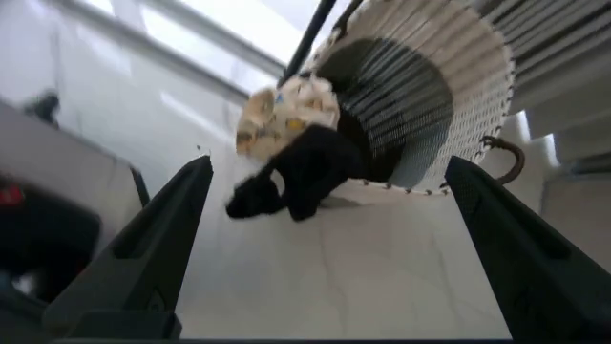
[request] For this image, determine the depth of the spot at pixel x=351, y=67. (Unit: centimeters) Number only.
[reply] 75.9
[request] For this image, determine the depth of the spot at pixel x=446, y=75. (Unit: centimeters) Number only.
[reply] 73.5
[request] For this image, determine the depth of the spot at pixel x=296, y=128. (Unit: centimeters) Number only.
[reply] 38.8
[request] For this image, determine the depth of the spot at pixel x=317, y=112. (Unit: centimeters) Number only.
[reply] 40.8
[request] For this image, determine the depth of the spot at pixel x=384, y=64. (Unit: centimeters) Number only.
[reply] 76.3
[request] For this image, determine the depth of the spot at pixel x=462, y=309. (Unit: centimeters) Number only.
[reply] 97.7
